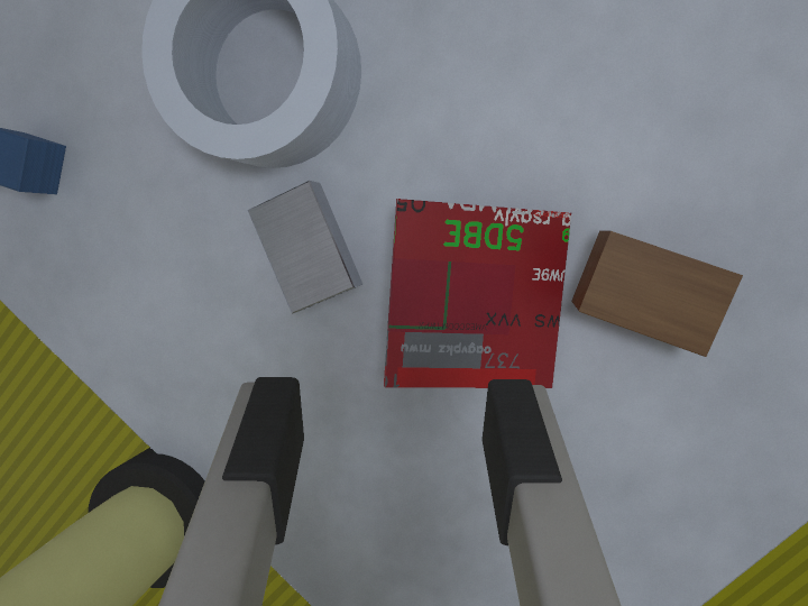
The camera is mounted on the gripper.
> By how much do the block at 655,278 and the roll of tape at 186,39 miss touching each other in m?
0.162
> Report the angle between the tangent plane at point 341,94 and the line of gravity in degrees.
0
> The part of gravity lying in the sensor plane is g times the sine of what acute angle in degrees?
13
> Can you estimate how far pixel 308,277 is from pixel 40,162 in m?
0.193
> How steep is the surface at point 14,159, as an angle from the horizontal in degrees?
0
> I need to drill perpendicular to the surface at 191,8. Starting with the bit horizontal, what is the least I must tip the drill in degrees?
1
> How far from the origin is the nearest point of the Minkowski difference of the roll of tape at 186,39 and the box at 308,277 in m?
0.016
